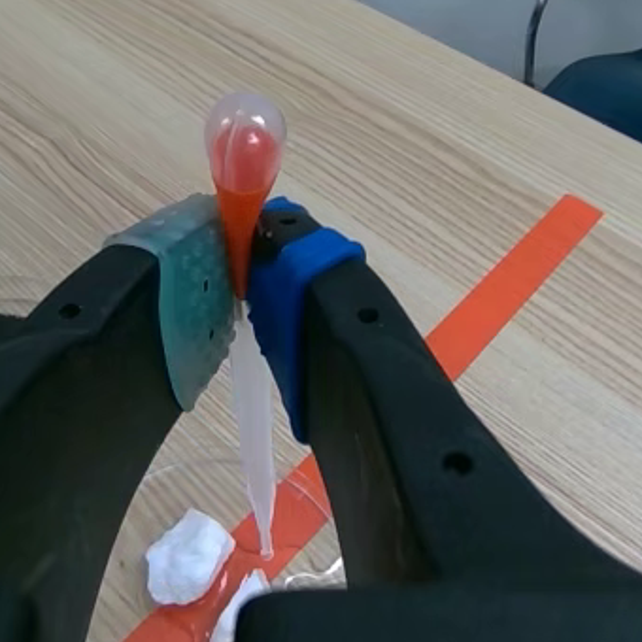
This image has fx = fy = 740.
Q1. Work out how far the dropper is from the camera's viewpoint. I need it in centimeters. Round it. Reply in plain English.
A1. Looking through the camera, the dropper is about 9 cm away.

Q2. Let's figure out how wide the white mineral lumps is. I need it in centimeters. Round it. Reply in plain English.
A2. Edge to edge, the white mineral lumps span 3 cm.

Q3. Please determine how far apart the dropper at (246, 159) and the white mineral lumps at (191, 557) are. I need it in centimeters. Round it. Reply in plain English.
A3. The real-world distance between the dropper and the white mineral lumps is approximately 17 cm.

